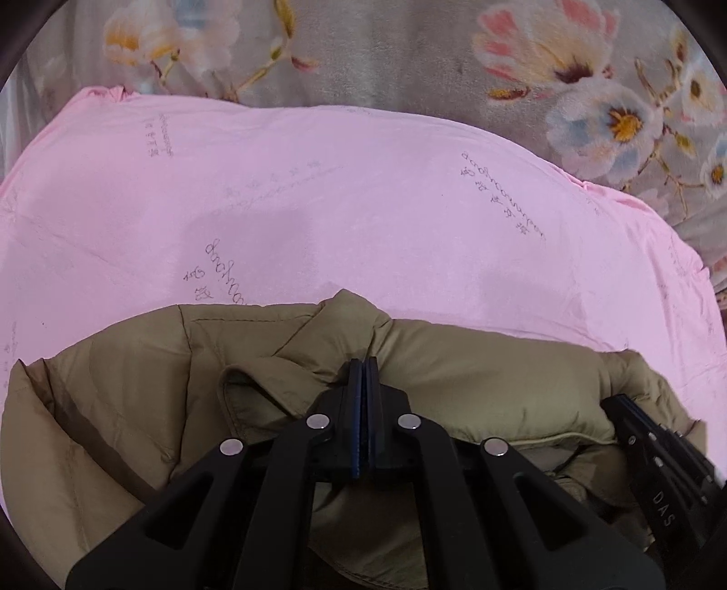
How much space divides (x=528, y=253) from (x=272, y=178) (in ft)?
0.706

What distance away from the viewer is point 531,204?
0.738ft

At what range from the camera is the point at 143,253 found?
147 mm

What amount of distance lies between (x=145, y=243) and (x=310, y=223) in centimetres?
12.3

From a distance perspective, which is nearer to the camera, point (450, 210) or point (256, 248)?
point (256, 248)

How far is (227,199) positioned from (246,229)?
4.0 cm

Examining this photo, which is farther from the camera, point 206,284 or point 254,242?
point 254,242

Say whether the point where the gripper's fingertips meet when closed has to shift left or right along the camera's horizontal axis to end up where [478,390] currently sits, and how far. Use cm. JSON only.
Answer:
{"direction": "right", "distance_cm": 5.0}

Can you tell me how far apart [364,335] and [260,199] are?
135 mm

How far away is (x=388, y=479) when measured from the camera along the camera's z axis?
63mm

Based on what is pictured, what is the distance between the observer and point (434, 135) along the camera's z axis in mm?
253

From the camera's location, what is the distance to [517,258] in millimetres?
190

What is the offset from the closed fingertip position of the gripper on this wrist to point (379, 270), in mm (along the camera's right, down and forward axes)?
(10, -50, 40)

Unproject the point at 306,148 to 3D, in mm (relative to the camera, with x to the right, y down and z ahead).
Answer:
(-53, -136, 229)

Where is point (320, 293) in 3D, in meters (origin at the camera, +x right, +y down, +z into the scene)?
(-0.024, -0.001, 0.157)

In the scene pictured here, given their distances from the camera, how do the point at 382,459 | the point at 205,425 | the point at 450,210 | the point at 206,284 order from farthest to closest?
the point at 450,210, the point at 206,284, the point at 205,425, the point at 382,459

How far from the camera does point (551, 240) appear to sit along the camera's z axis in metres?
0.207

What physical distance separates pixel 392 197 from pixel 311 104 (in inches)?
8.35

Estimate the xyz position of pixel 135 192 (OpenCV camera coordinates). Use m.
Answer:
(-0.190, -0.087, 0.163)

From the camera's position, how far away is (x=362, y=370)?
110 mm

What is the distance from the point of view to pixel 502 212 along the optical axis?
21.1 centimetres

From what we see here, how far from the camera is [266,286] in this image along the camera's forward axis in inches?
6.12

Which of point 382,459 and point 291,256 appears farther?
point 291,256

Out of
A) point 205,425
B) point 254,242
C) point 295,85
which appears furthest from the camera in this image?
point 295,85

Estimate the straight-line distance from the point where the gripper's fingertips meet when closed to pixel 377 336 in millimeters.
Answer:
17

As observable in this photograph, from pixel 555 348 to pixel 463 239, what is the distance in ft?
0.330

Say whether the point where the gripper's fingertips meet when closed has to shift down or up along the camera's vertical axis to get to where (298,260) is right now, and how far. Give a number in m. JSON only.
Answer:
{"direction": "up", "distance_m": 0.056}
